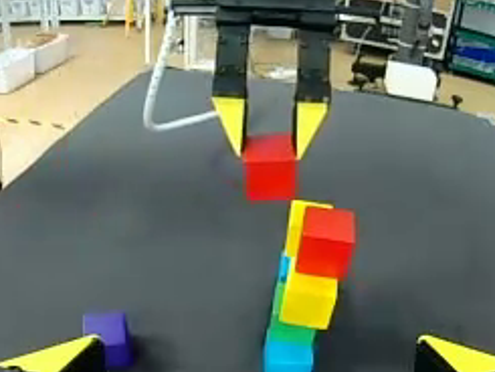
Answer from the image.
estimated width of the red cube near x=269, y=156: 0.030 meters
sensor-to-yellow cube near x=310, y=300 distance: 0.244 meters
